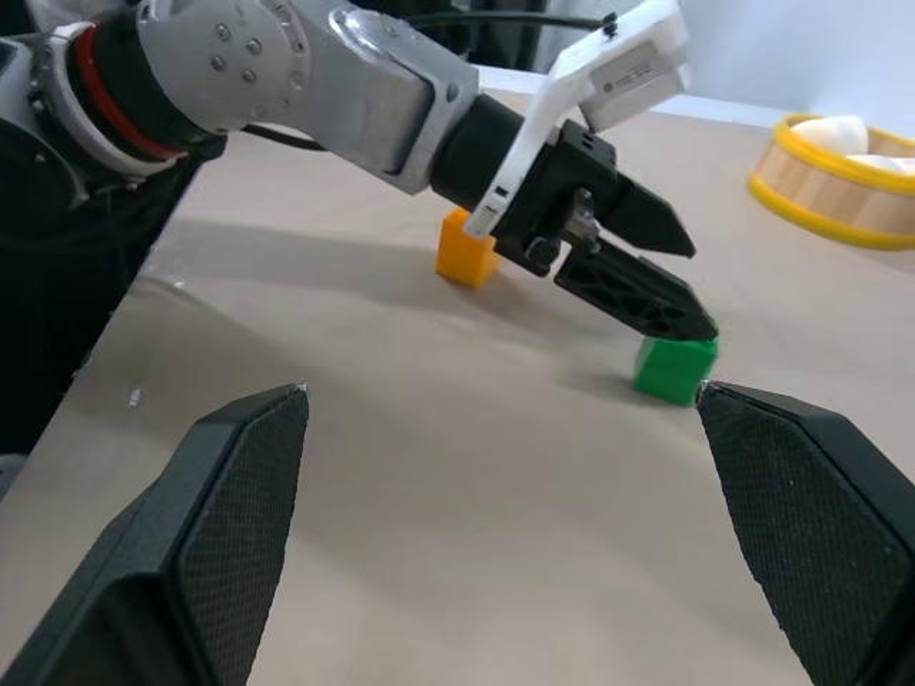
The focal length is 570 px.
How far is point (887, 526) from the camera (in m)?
0.061
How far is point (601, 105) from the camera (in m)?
0.230
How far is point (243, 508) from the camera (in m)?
0.072
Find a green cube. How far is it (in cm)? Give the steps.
Pixel: (672, 368)
Edge pixels: (635, 370), (710, 372)
Size in the image = √((710 - 635)² + (372 - 370)²) = 75 px
Actual size ≈ 3.5 cm
Distance = focal length × actual size / size in the image = 570 × 3.5 / 75 = 26.6 cm
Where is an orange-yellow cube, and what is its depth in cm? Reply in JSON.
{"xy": [468, 260], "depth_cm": 32.1}
